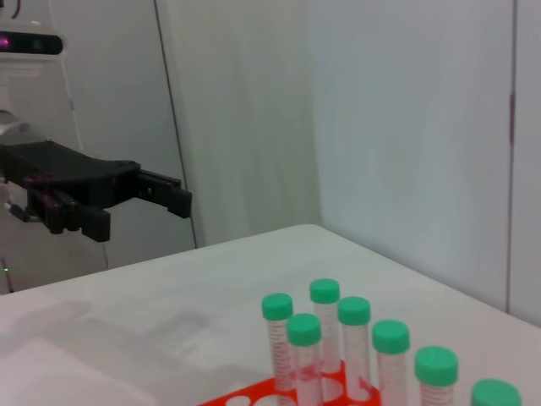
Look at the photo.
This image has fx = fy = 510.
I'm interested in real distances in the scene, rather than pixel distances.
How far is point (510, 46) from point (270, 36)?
25.1 in
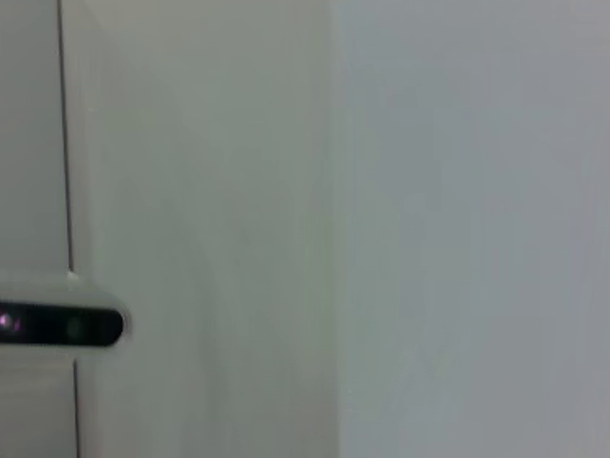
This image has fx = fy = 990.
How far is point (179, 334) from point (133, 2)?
19.0 in
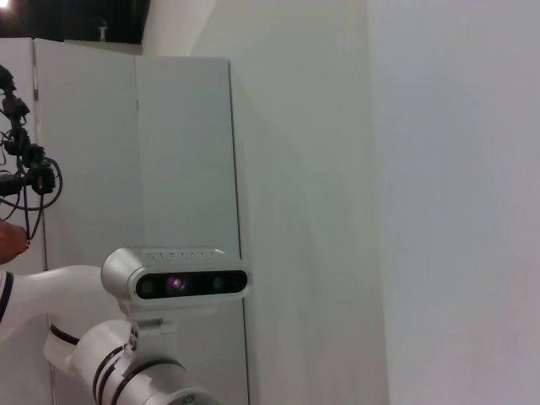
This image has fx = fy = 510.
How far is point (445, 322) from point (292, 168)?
26.4 in
